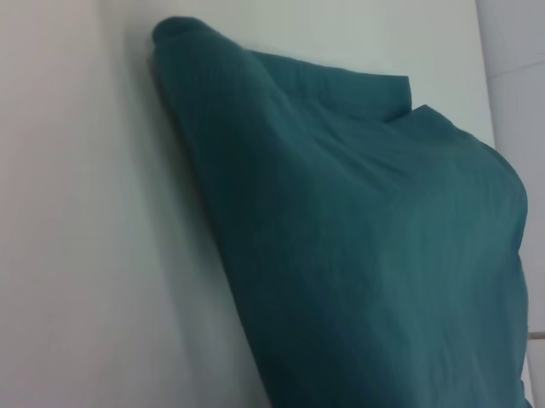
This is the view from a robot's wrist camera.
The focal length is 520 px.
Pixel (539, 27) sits 74.3 centimetres from the camera.
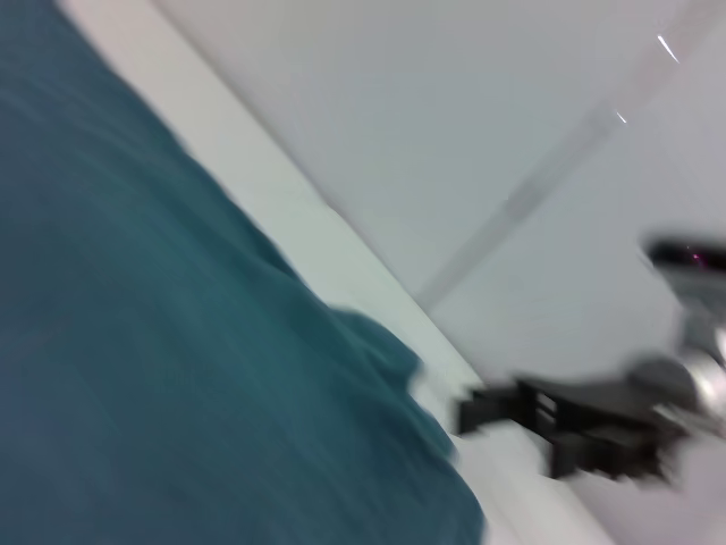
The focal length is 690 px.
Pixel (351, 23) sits 88.0 centimetres from the camera.
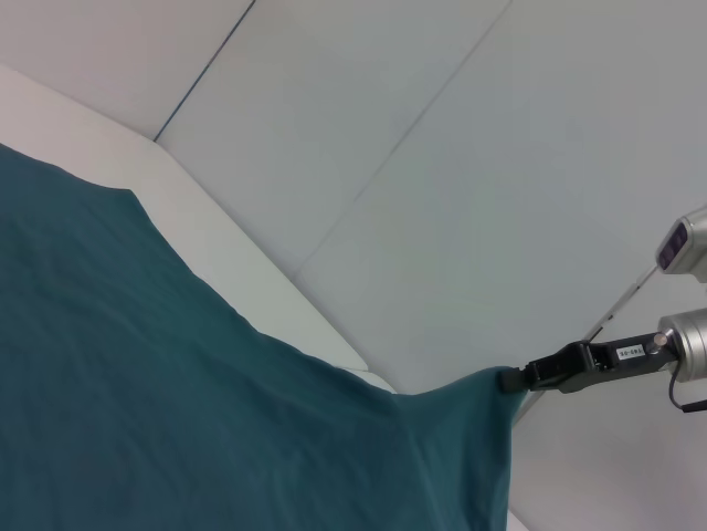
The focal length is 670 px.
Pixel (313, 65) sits 103.7 centimetres from the camera.
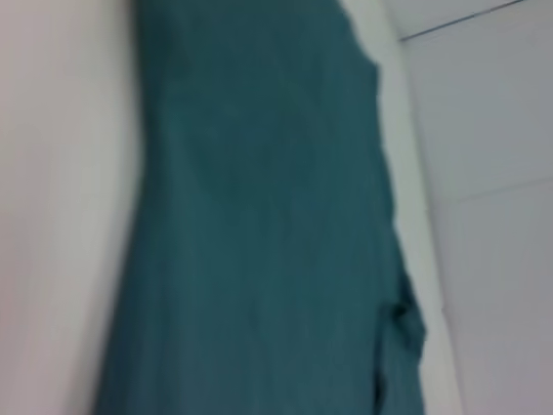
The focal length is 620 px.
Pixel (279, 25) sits 52.6 centimetres from the camera.
